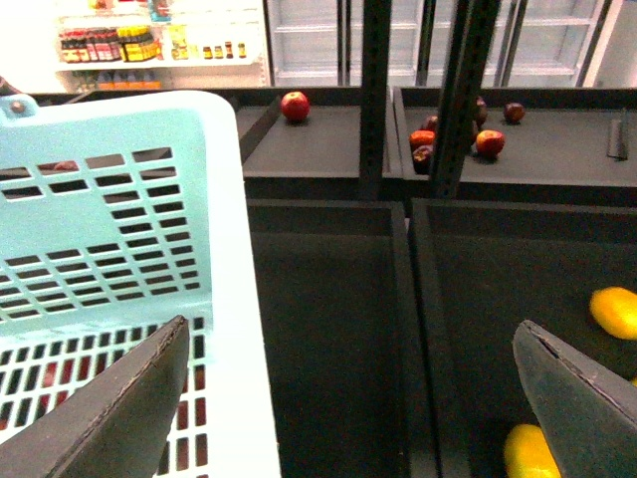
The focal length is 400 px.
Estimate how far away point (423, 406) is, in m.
0.462
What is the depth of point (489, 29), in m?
0.647
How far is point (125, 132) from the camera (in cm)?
25.5
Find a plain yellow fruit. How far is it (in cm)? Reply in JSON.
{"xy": [613, 304], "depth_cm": 58.1}
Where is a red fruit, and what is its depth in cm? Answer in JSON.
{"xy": [295, 104], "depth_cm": 136.0}
